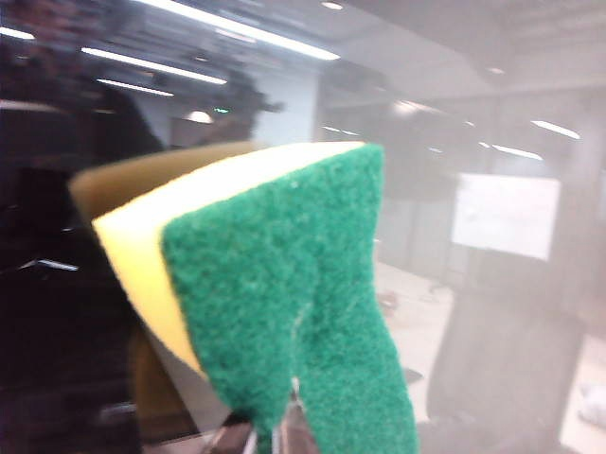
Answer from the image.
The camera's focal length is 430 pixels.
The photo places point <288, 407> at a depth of 8.6 cm.
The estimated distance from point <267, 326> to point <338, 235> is 2.4 cm.
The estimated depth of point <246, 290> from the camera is 8.2 cm.
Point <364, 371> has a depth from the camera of 10.4 cm.
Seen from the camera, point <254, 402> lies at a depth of 8.3 cm.
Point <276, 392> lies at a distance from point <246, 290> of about 2.4 cm.
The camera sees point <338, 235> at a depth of 9.3 cm.
